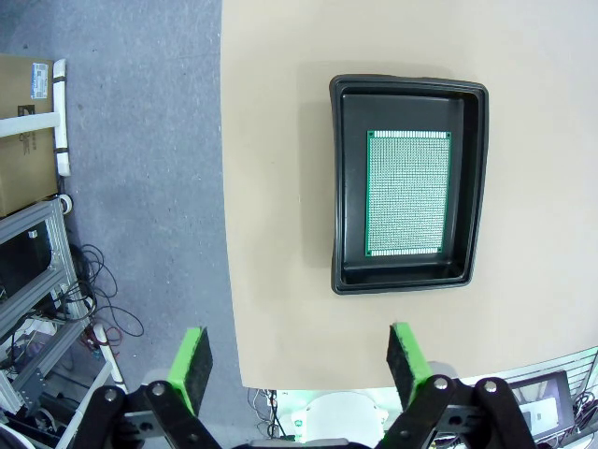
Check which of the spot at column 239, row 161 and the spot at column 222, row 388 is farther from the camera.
The spot at column 222, row 388.
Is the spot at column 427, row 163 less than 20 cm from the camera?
No.
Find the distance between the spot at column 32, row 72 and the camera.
87.6 cm.
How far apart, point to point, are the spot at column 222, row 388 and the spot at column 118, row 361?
59.0 cm.
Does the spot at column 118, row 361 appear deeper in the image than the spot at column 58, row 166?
Yes.
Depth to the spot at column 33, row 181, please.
101.3 cm.
